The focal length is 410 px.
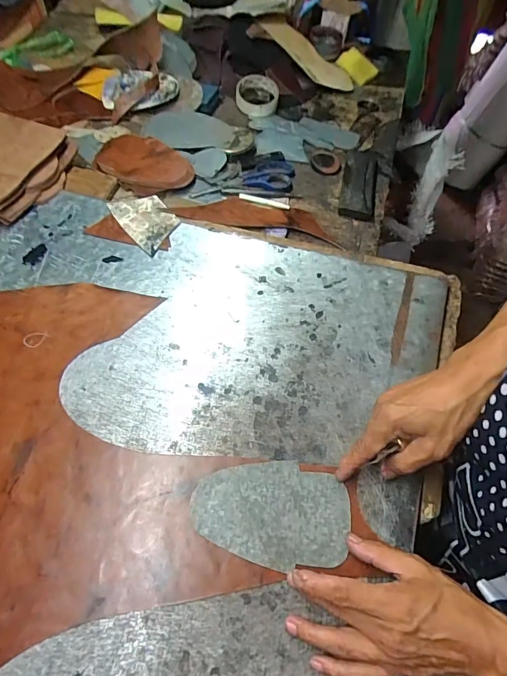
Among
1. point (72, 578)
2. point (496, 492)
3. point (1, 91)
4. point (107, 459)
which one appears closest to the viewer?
point (496, 492)

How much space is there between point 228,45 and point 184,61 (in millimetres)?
98

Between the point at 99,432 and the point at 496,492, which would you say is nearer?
the point at 496,492

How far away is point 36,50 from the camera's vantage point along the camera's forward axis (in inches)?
35.27

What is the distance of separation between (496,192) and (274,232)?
1641 millimetres

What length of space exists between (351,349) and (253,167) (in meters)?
0.389

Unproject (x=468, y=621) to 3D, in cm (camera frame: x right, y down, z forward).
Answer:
(16.3, 21.5, 31.0)

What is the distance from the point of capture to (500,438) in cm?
30.9

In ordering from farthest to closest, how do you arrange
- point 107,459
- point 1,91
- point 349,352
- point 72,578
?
point 1,91
point 349,352
point 107,459
point 72,578

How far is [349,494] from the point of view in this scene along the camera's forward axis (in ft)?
1.339

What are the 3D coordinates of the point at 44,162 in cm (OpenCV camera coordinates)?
(-31.4, -26.3, 61.4)

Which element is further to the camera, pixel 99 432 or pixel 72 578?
pixel 99 432

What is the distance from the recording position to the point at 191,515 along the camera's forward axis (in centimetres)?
39.5

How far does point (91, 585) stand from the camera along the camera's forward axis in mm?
366

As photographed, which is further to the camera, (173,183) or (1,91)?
(1,91)

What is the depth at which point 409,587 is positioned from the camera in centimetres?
32.4

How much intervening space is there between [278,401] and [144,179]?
0.433 metres

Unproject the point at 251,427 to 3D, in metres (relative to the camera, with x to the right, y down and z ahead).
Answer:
(-0.003, 0.097, 0.446)

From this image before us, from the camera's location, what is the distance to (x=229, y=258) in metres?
0.570

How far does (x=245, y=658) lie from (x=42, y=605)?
0.182 meters

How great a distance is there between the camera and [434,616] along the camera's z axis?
310 mm

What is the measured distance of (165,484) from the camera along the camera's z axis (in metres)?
0.411

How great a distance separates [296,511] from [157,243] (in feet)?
1.302
